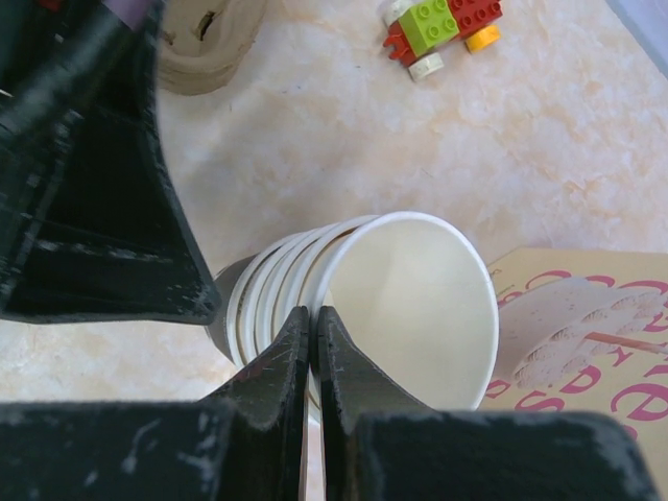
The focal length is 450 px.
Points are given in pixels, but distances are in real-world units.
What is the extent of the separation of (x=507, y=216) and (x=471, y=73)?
0.13m

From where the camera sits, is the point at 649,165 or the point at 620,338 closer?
the point at 620,338

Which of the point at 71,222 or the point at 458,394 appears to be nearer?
the point at 71,222

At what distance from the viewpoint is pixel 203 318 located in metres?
0.18

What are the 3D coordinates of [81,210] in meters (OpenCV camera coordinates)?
(-0.074, -0.012, 0.131)

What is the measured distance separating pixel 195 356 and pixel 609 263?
30.2 centimetres

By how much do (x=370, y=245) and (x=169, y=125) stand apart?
20.2cm

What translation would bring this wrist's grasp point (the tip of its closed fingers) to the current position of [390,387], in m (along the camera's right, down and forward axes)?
(0.017, 0.004, -0.065)

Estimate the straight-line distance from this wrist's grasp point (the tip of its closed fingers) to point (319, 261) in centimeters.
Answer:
2.1

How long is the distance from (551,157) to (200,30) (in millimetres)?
331

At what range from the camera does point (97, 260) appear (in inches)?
5.48

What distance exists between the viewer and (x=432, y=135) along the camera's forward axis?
0.39 metres

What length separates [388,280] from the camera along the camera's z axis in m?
0.21

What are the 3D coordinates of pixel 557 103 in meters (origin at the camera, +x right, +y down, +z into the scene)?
(0.216, -0.141, 0.436)

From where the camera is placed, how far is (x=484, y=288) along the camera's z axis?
7.21 inches

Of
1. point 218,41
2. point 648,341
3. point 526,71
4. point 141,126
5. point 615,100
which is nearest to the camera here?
point 141,126

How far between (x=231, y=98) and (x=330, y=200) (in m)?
0.11

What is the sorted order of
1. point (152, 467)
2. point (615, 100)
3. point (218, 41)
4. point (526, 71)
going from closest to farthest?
point (152, 467)
point (218, 41)
point (526, 71)
point (615, 100)

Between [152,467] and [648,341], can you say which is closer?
[152,467]

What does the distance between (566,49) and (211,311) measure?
0.44 metres

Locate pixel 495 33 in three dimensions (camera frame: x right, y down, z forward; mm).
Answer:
(137, -184, 385)

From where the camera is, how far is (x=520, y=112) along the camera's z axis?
0.42m

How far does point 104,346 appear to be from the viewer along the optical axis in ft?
1.01

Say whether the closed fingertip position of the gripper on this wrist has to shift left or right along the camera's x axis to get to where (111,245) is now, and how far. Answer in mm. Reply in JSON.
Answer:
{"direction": "left", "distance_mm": 64}

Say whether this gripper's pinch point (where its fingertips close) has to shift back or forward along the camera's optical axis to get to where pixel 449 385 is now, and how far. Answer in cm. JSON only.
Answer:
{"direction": "forward", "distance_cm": 3.5}

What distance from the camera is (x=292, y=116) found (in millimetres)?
352

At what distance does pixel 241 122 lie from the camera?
0.34m
